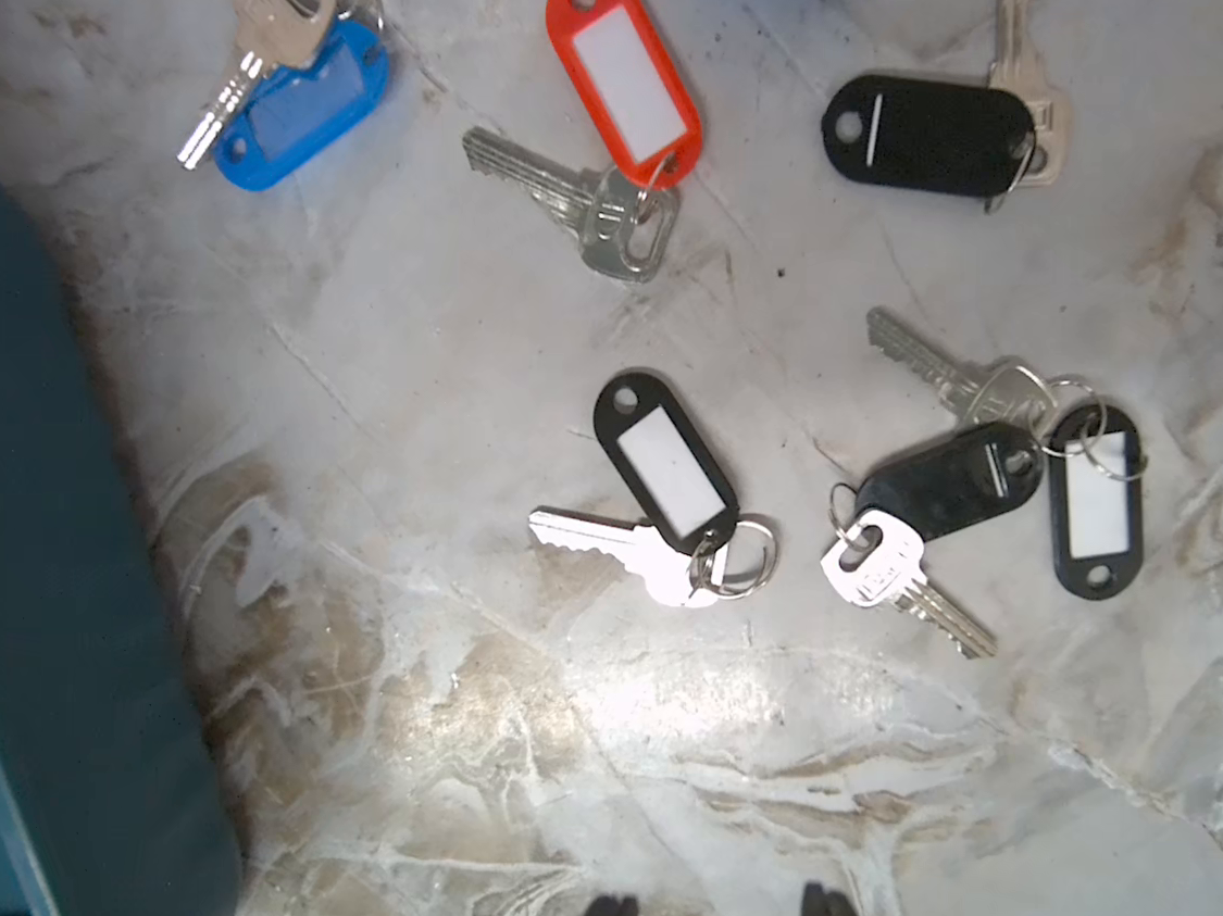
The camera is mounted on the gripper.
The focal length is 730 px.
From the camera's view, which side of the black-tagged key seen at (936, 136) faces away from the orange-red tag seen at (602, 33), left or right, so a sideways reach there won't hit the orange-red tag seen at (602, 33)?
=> Right
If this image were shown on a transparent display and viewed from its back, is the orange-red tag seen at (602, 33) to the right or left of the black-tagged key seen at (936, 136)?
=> Right
